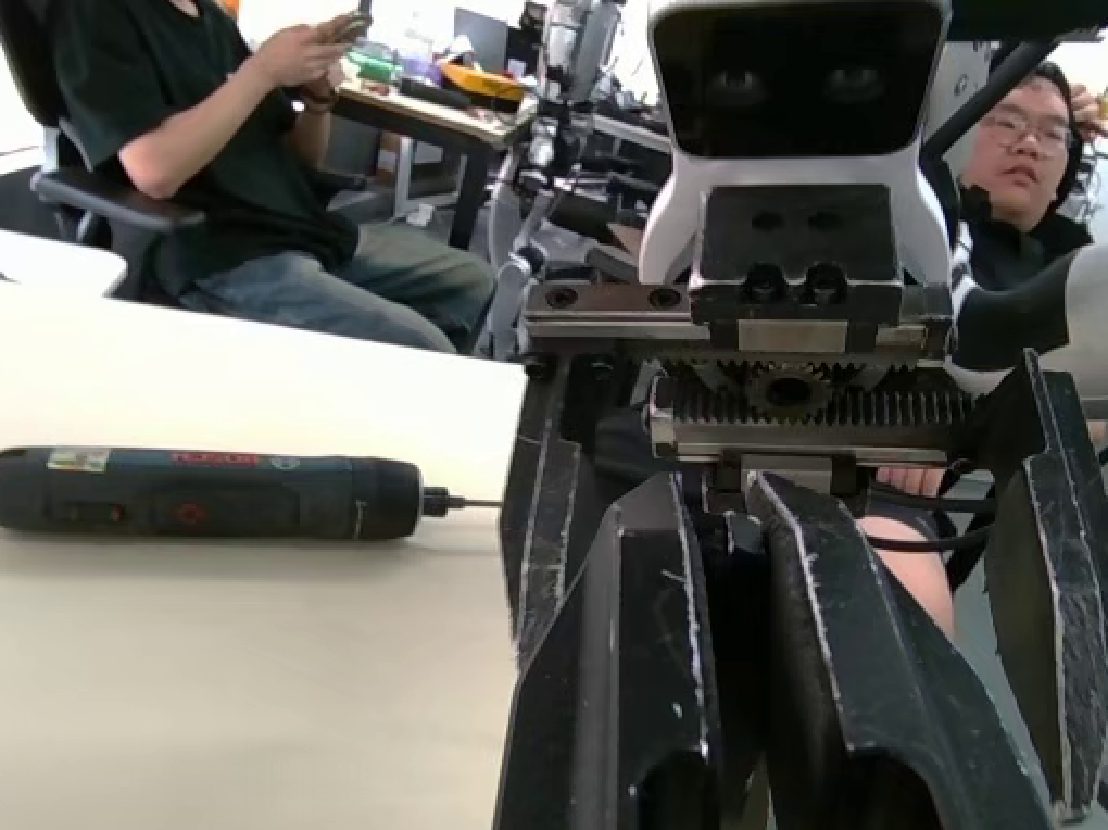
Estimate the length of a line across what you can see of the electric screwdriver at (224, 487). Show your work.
Real size ≈ 3.8 cm
Edges: (223, 536), (225, 452)
Size in pixels = sqrt((225 - 223)^2 + (536 - 452)^2) = 84 px
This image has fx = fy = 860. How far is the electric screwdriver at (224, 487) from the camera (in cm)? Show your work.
Depth = focal length * real size / size in pixels = 860 * 3.8 / 84 = 38.9 cm
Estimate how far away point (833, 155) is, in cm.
13.8
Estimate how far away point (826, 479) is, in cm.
15.9
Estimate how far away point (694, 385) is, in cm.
16.1
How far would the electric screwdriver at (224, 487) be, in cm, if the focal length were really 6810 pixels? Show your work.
Depth = focal length * real size / size in pixels = 6810 * 3.8 / 84 = 308.1 cm
